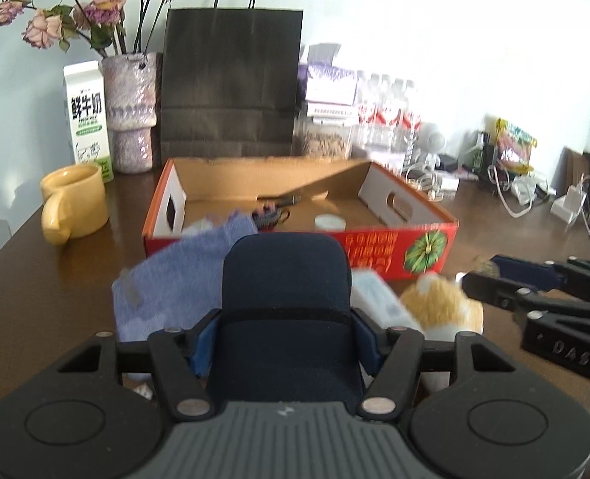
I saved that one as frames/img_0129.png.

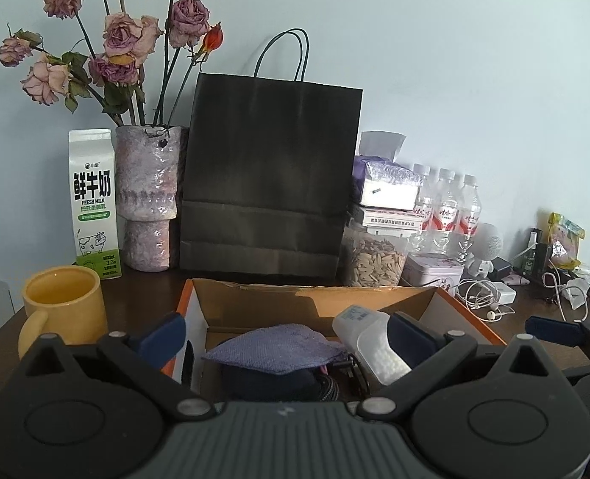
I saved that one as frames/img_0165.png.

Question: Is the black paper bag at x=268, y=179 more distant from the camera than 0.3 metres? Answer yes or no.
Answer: Yes.

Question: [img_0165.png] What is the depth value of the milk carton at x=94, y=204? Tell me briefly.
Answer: The camera is 0.394 metres from the milk carton at x=94, y=204.

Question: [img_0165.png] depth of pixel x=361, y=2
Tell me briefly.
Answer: Maybe 0.468 metres.

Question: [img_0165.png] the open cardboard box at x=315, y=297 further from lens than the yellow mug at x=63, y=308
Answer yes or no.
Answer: Yes.

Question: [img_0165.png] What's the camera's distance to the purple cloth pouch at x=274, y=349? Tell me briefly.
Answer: Its depth is about 0.273 metres.

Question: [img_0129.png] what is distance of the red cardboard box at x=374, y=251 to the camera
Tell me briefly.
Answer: Looks like 0.310 metres.

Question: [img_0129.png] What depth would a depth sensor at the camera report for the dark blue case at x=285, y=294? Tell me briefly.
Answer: I'd say 0.139 metres.

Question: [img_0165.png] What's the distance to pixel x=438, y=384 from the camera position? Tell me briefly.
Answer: It's 0.068 metres away.

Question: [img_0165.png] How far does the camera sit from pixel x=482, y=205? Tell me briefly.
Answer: Around 0.582 metres.

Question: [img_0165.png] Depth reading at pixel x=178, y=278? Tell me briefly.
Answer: Its depth is about 0.489 metres.

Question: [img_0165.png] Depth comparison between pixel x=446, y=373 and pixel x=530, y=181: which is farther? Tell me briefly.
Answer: Pixel x=530, y=181 is more distant.

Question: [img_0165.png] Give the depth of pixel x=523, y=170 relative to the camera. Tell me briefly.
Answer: That's 0.612 metres.

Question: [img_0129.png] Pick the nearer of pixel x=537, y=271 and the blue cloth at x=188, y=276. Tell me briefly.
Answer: Pixel x=537, y=271 is closer to the camera.

